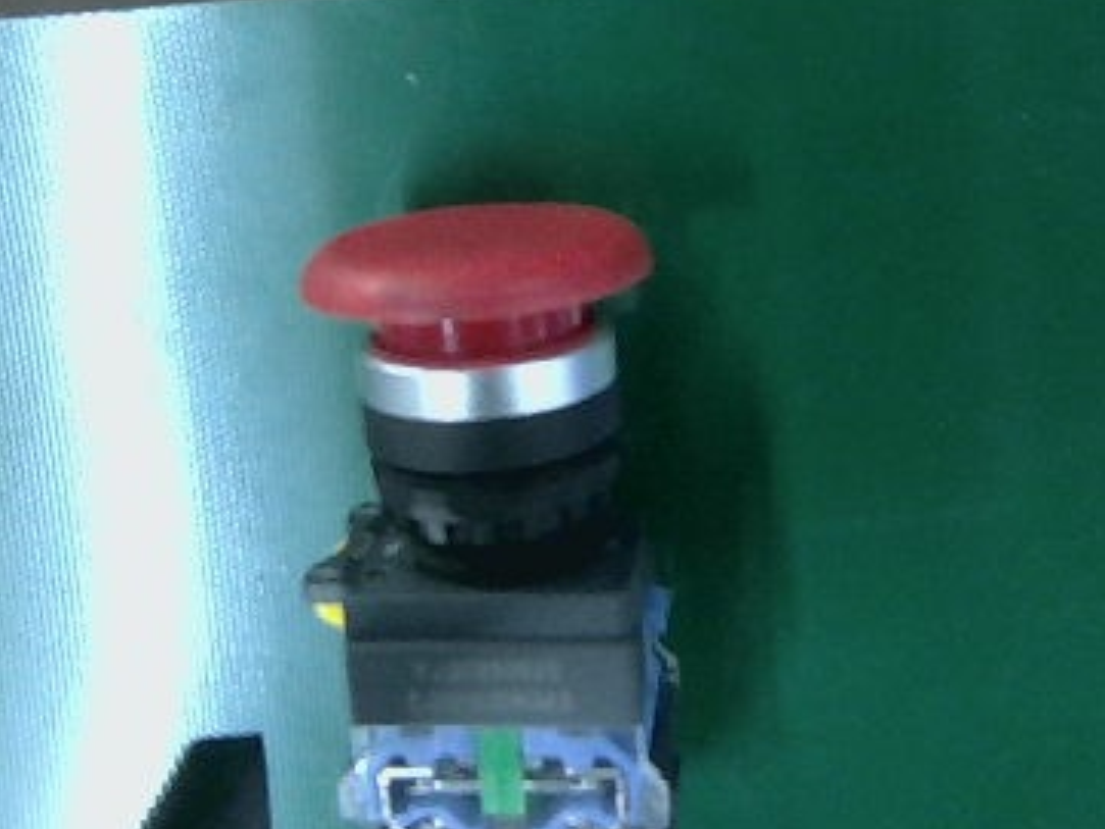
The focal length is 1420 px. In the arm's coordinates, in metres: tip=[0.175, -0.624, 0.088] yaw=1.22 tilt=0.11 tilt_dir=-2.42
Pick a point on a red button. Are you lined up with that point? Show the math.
Red button: at (463, 282)
Going straight down, the gripper lands at: (695, 719)
Offset right in the image ~ -0.023 m
Offset up in the image ~ 0.054 m
Image right, in the arm's axes = (cos(yaw), sin(yaw)) = (cos(1.22), sin(1.22)) = (0.344, 0.939)
Image up, in the arm's axes = (-sin(yaw), cos(yaw)) = (-0.939, 0.344)
Move = offset right * image right + offset up * image up = -0.023 * (0.344, 0.939) + 0.054 * (-0.939, 0.344) = (-0.059, -0.003) m
Goal = tip + move = (0.175, -0.624) + (-0.059, -0.003) = (0.116, -0.627) m
Distance to move = sqrt((-0.059)**2 + (-0.003)**2) = 0.059 m
Lined up (within 0.02 m)? 0.059 >= 0.02, so no
